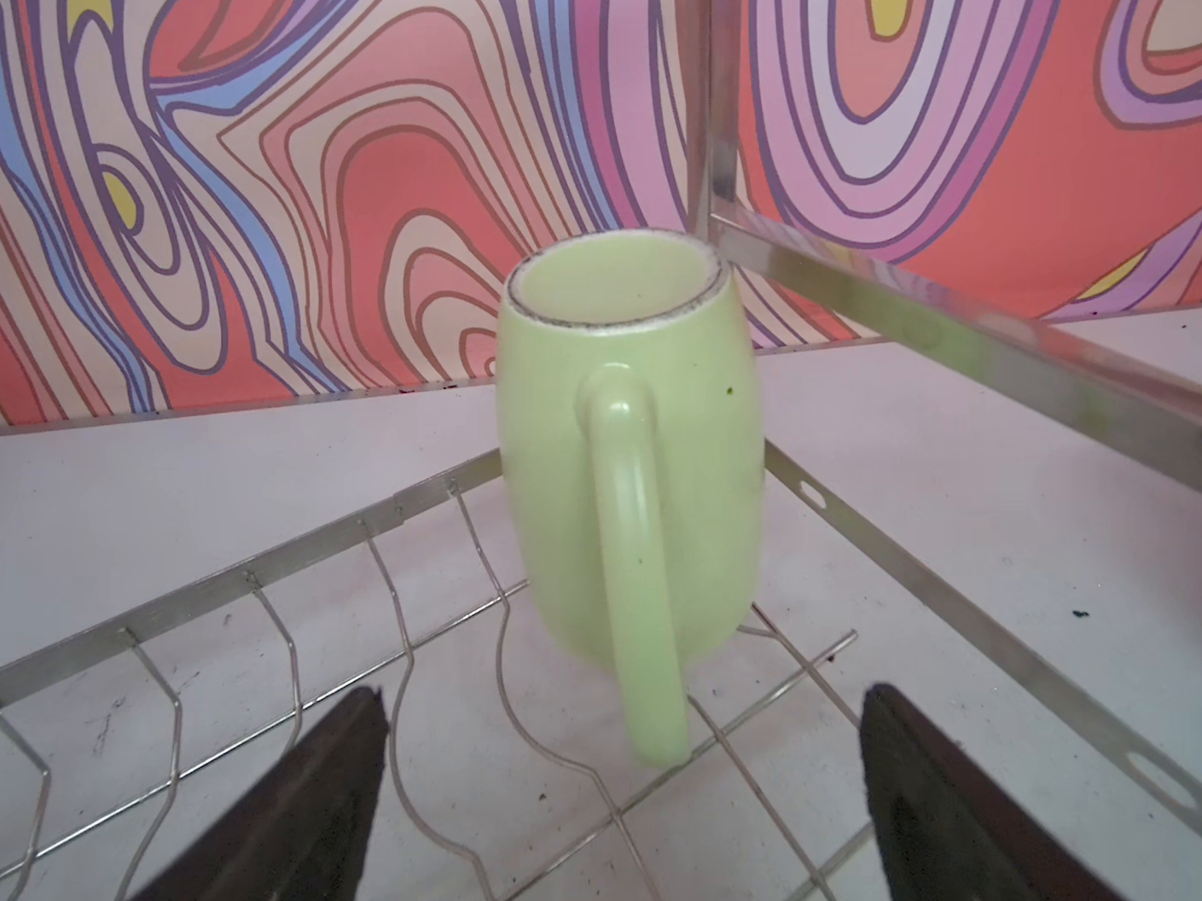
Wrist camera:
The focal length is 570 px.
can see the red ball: NO
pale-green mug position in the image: <622, 470>
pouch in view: NO
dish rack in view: YES
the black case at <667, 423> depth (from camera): Not in view
